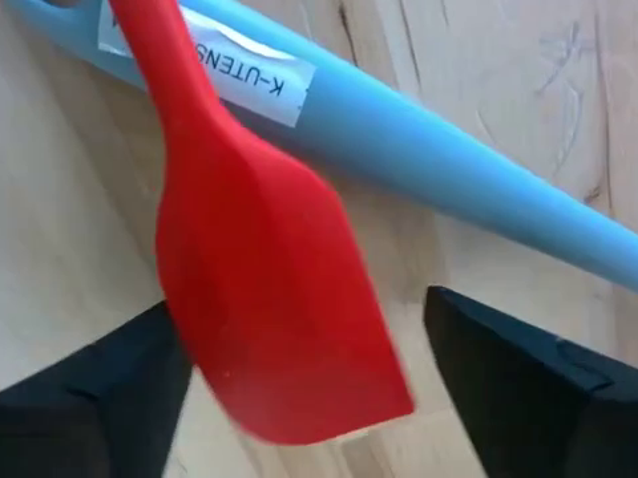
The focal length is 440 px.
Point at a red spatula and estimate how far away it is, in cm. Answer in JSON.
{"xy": [273, 304], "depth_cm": 7.3}
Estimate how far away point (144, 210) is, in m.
0.097
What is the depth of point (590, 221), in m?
0.093
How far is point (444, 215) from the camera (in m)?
0.103
